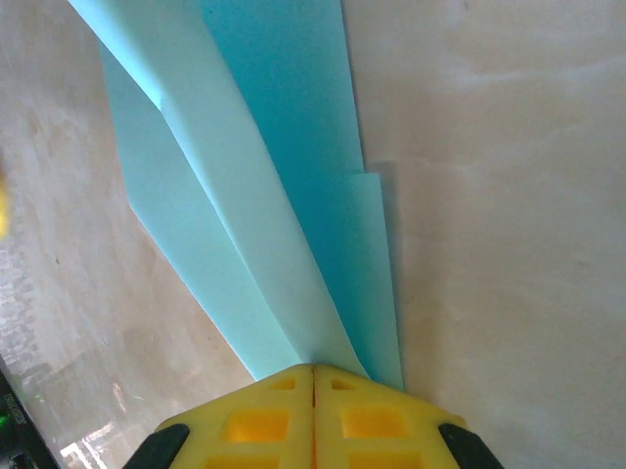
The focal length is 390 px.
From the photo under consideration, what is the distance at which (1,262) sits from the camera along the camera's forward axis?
11.07 inches

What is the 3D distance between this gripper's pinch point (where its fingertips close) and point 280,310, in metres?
0.020

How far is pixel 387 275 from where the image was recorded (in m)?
0.077

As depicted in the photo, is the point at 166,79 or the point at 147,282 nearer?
the point at 166,79

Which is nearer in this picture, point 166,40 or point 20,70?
point 166,40

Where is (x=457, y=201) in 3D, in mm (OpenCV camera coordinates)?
(25, -6, 66)

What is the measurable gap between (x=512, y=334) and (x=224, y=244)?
0.248 feet

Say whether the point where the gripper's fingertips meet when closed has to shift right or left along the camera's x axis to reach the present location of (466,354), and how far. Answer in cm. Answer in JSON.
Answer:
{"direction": "right", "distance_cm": 2.7}

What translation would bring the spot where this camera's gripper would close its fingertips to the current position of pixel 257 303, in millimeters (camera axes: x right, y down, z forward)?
(-16, -18, 12)

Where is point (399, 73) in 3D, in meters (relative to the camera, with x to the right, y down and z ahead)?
(0.015, -0.029, 0.067)

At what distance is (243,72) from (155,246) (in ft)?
0.236

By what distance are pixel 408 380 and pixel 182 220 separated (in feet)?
0.264

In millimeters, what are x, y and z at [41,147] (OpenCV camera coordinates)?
(-131, -44, 184)

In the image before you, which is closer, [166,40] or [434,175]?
[434,175]

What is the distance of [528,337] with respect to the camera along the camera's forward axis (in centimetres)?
6.3

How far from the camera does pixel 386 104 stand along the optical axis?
0.229 feet

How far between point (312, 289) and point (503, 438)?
1.85 inches

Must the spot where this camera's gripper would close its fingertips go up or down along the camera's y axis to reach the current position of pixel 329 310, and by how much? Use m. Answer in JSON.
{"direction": "up", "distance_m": 0.019}

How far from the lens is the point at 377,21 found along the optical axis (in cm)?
6.8

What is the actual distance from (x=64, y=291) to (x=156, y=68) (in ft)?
0.501

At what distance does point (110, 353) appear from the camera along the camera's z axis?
7.13 inches

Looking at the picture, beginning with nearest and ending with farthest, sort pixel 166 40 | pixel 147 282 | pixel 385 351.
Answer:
1. pixel 385 351
2. pixel 166 40
3. pixel 147 282

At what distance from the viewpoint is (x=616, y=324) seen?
55 mm

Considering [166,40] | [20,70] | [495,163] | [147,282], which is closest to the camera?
[495,163]

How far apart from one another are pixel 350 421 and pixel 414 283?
1.11 inches

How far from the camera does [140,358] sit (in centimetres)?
16.1

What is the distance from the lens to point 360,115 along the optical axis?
0.074 meters
